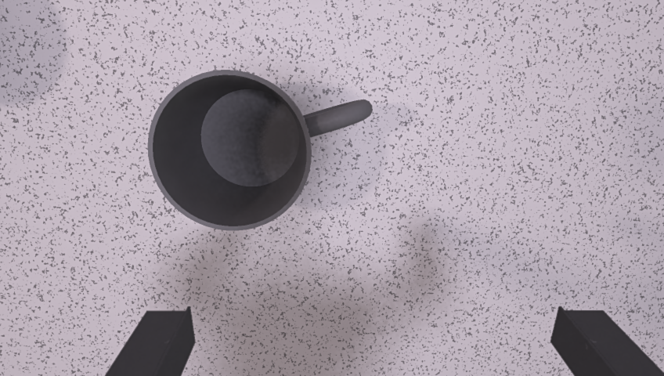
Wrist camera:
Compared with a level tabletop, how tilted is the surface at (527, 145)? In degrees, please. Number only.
0
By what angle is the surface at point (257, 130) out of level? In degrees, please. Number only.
0
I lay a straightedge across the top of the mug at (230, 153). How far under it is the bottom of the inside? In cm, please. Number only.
6.9
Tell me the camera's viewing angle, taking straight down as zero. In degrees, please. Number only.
13
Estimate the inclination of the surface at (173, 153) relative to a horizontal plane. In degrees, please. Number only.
88
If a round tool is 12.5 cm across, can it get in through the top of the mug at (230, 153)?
No.
